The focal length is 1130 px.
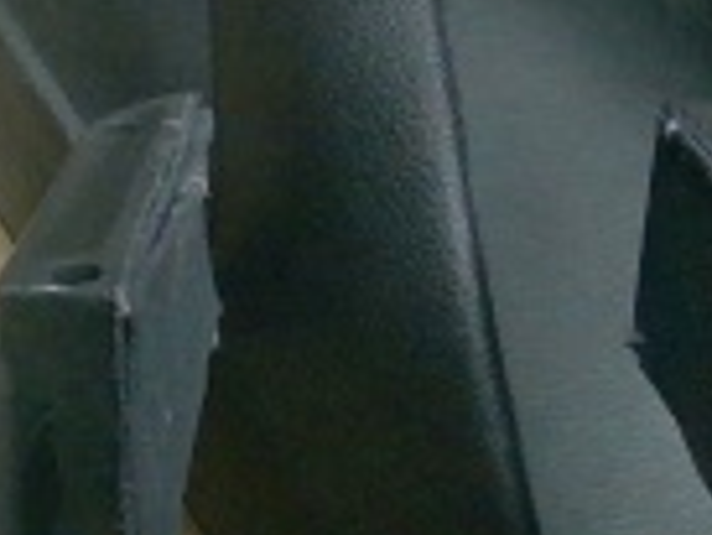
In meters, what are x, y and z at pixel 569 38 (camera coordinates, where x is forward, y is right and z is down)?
(0.179, 0.034, -0.037)

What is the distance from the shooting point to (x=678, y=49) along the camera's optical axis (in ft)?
0.60

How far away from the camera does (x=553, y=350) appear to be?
0.15 meters

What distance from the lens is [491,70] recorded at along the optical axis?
0.569 feet

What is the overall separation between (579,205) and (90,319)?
10.9cm

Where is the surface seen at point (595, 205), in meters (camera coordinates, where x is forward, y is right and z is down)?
(0.168, 0.035, -0.010)

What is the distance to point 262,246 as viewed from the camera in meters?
0.10

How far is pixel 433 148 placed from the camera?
91mm

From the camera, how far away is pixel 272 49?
0.09 meters

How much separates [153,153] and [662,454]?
8.6 cm

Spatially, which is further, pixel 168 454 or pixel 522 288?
pixel 522 288

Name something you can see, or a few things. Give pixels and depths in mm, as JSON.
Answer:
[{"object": "strap", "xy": [330, 54], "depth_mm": 91}]

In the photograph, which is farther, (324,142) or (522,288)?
(522,288)

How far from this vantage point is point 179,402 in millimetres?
88

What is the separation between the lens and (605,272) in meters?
0.16

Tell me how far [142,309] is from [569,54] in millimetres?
119

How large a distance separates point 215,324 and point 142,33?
6.4 centimetres

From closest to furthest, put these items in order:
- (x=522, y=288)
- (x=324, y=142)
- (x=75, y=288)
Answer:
(x=75, y=288)
(x=324, y=142)
(x=522, y=288)
